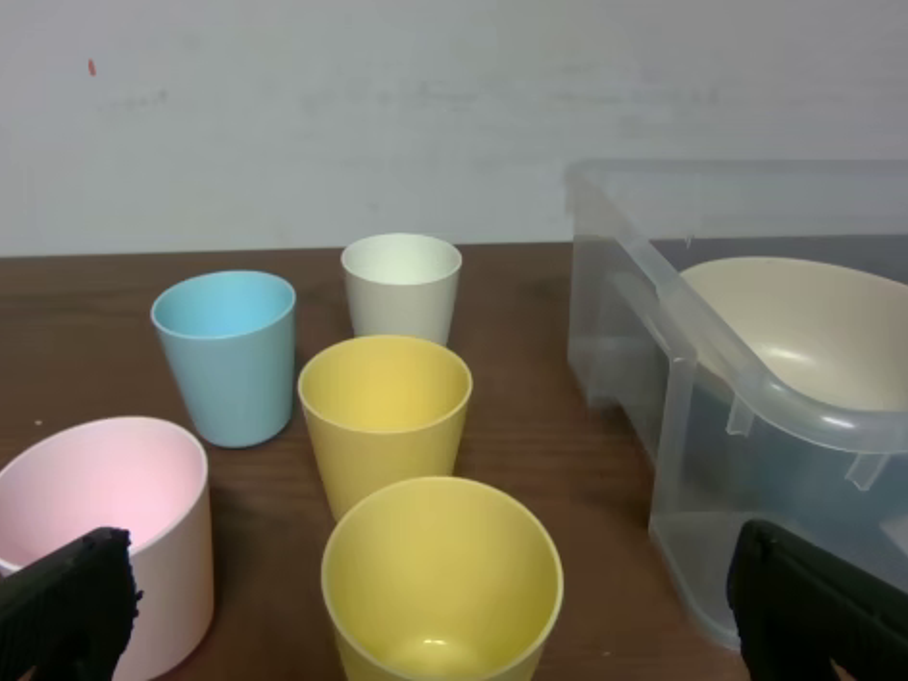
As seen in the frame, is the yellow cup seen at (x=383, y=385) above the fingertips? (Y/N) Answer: Y
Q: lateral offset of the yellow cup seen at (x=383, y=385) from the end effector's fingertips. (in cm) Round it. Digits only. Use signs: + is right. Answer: -2
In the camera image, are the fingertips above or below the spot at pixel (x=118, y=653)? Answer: above
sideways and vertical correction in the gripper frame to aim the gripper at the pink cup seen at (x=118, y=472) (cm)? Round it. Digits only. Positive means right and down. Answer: (-12, 9)
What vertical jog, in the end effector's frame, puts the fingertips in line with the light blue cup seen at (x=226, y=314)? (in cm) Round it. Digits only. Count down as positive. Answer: 8
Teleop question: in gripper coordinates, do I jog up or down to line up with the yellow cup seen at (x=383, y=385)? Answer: down
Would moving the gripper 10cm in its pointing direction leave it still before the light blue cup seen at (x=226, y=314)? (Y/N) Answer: Y
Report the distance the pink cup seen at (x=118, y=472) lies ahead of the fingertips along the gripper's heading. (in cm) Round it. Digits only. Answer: 14
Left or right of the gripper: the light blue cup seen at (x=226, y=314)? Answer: left
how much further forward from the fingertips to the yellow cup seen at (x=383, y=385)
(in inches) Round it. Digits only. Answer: 8
